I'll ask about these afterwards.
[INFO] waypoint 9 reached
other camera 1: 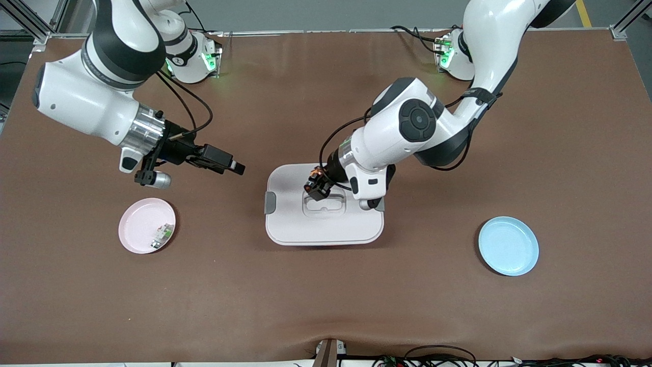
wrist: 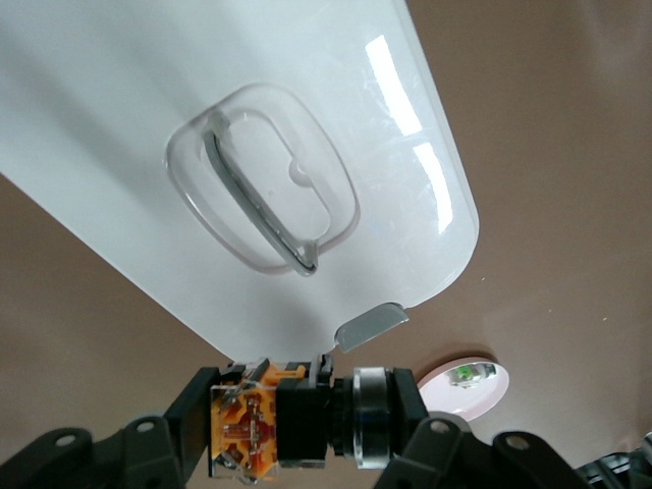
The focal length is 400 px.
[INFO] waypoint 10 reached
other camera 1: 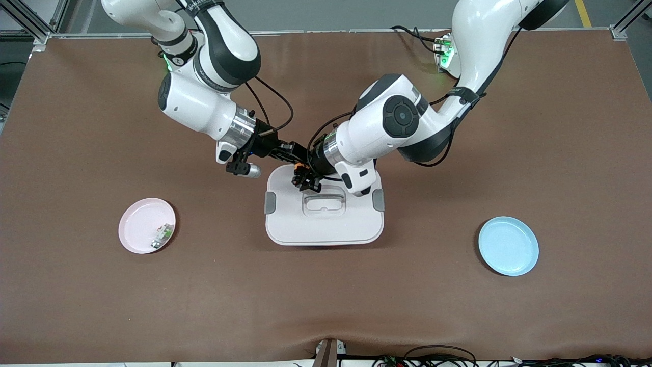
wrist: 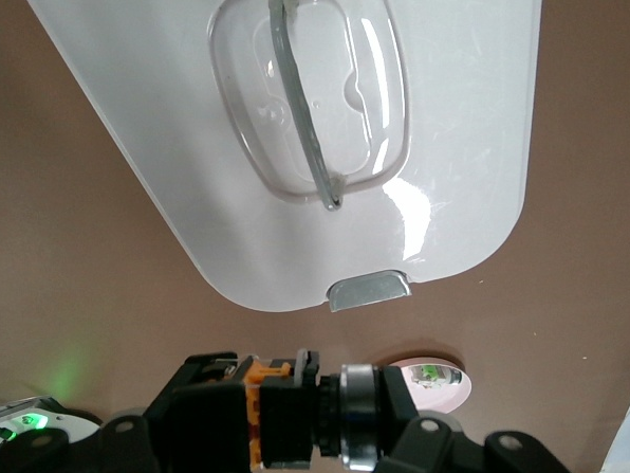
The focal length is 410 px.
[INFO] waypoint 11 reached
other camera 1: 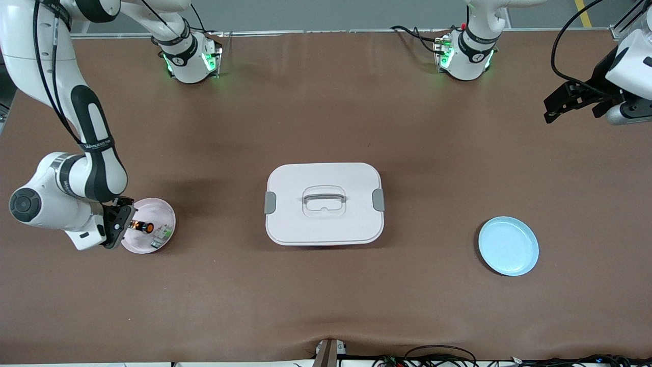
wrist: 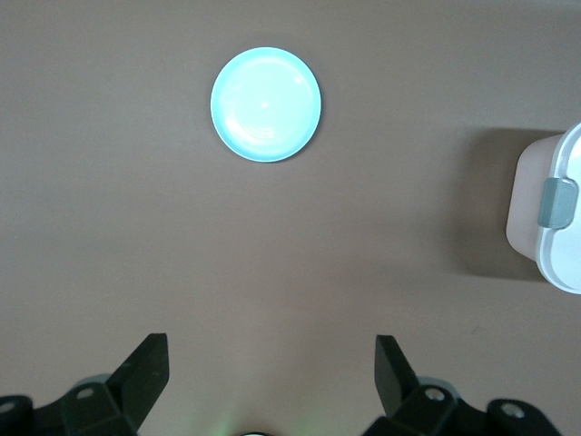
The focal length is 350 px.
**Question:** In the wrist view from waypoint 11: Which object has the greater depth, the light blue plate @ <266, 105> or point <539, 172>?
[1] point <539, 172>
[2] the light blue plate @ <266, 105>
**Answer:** [2]

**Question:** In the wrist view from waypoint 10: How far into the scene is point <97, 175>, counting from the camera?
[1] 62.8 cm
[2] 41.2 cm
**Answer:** [2]

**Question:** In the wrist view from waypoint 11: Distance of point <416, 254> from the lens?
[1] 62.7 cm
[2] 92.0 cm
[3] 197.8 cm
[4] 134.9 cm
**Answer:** [1]

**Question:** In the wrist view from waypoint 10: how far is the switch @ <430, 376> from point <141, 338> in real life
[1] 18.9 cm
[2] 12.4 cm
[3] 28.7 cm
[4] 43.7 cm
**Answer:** [4]

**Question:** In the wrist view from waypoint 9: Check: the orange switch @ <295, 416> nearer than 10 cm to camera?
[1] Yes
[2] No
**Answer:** [2]

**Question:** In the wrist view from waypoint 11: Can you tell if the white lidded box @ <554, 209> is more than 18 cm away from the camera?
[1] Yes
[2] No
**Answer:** [1]

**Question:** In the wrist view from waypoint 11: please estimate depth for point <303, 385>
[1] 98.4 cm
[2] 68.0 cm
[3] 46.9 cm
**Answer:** [2]

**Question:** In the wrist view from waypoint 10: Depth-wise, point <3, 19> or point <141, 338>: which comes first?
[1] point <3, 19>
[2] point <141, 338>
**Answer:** [1]

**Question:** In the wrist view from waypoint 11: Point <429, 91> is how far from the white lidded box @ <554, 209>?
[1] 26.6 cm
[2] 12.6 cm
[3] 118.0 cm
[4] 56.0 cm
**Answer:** [1]

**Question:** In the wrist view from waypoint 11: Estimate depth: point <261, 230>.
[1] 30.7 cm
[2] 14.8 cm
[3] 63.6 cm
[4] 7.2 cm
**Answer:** [3]

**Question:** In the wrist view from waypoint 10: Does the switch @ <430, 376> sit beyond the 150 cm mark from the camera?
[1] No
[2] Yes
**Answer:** [1]

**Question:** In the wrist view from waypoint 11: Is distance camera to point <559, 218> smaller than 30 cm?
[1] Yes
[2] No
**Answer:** [2]

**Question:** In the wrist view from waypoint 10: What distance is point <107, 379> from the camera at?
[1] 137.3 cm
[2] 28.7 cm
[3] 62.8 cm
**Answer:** [3]

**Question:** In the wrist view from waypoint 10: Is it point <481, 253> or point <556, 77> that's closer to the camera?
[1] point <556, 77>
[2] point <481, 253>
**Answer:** [2]

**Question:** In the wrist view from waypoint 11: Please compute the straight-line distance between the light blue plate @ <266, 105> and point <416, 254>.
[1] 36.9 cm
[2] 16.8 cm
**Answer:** [1]

